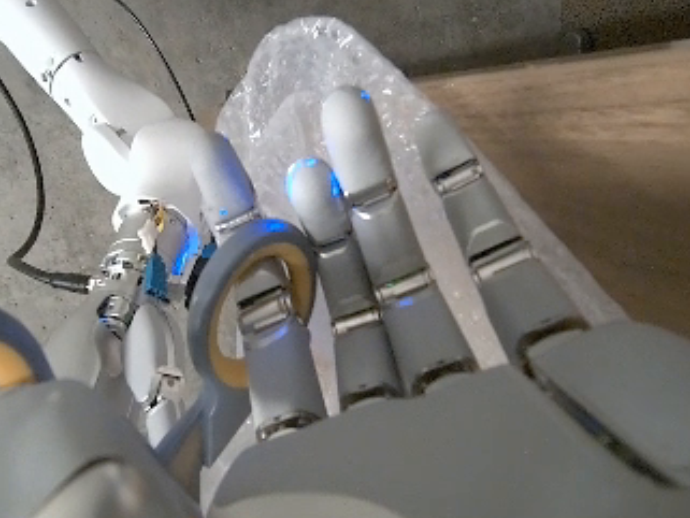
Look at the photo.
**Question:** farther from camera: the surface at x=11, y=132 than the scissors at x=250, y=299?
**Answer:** yes

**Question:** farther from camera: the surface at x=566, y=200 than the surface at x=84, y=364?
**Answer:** no

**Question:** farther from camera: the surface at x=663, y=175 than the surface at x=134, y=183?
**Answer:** no

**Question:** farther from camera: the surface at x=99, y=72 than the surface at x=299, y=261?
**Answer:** yes

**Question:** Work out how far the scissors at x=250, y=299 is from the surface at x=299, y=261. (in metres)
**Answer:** 0.014

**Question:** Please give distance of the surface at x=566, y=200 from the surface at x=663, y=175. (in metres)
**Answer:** 0.036

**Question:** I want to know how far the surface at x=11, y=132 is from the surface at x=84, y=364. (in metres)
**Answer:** 0.700

